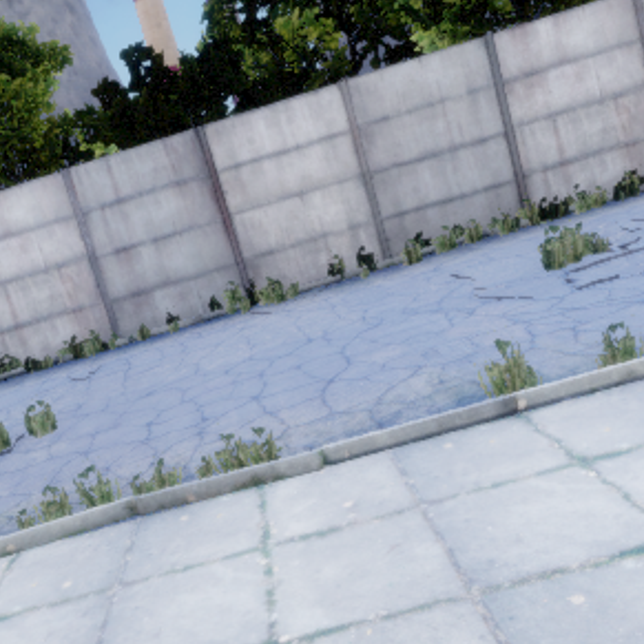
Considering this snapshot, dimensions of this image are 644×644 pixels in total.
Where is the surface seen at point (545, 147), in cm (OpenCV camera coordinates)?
(428, -349, 1481)

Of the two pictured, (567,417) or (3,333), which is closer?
(567,417)

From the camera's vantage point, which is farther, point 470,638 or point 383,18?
point 383,18

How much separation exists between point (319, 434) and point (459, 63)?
10319 mm

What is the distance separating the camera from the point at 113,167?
45.4 ft

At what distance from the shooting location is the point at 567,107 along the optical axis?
14734 millimetres

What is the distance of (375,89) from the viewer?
554 inches

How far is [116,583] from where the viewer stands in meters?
4.47

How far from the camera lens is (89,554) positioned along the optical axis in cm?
498

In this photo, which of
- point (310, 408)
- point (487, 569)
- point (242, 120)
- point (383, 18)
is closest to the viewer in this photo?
point (487, 569)

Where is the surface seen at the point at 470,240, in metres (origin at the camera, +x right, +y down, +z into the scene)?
(2.77, -1.63, 14.44)

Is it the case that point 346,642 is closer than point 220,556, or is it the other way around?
point 346,642

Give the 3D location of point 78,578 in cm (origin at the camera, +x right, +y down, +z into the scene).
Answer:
(-168, 174, 465)

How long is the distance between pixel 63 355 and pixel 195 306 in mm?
2927

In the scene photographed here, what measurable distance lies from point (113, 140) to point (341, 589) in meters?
15.9

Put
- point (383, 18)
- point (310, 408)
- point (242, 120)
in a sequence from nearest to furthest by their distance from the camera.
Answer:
point (310, 408)
point (242, 120)
point (383, 18)

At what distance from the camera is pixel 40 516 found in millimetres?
5580

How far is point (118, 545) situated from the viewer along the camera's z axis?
5008 millimetres

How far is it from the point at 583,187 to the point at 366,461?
1139 cm

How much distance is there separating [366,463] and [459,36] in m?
14.5

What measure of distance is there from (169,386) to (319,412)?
339cm

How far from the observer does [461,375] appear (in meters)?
6.80

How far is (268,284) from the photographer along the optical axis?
1380cm
